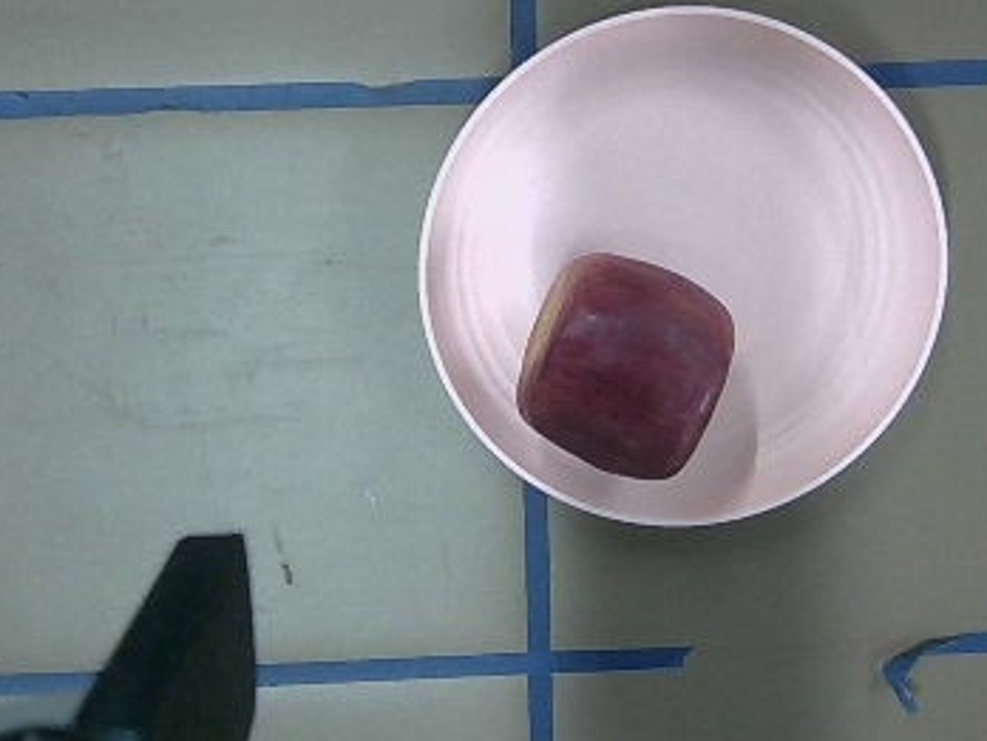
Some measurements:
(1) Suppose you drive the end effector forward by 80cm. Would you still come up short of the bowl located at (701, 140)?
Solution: Nope
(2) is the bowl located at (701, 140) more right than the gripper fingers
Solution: Yep
